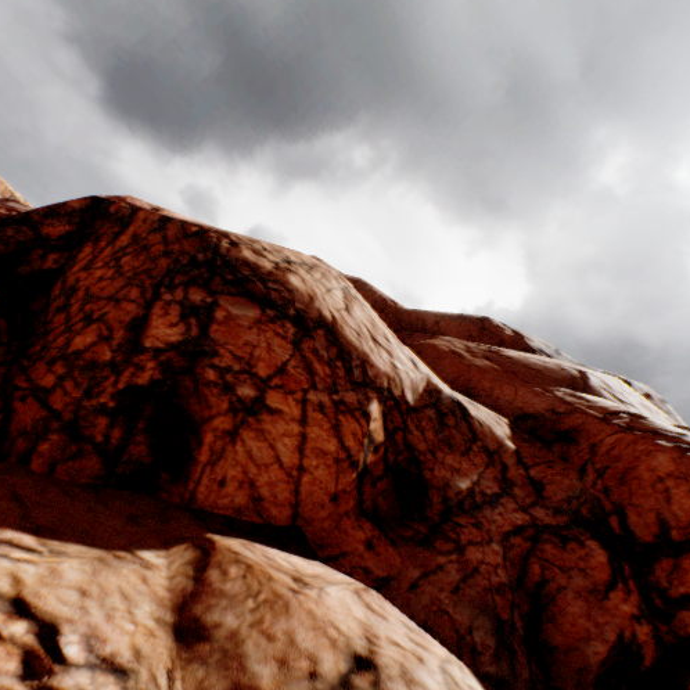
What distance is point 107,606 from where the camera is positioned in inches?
191

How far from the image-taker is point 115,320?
26.3 ft

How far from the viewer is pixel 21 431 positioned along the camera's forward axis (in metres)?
7.02

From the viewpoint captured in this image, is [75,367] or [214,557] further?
[75,367]

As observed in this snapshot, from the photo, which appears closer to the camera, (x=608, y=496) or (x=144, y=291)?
(x=144, y=291)

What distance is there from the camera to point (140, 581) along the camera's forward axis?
5.48 metres

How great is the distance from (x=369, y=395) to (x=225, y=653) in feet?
18.0

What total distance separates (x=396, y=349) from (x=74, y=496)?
298 inches

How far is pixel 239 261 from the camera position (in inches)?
369

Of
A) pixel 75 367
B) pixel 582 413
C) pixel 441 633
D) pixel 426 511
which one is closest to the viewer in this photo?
pixel 75 367

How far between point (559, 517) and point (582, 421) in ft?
11.8

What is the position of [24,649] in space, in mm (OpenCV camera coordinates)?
(-2954, 2800, 3884)

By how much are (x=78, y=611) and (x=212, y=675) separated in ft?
5.28

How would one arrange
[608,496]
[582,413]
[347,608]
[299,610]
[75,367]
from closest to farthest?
1. [299,610]
2. [347,608]
3. [75,367]
4. [608,496]
5. [582,413]

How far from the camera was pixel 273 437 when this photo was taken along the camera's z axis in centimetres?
830

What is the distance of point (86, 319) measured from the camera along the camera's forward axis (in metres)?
8.16

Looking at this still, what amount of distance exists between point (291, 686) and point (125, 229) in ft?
30.0

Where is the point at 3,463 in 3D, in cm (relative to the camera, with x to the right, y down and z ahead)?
(-555, 193, 684)

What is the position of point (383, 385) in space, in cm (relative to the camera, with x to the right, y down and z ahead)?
(80, 90, 970)

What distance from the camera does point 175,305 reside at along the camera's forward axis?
835 cm

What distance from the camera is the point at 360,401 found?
925cm

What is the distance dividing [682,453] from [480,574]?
19.3 ft

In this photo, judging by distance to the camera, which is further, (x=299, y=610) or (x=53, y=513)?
(x=53, y=513)
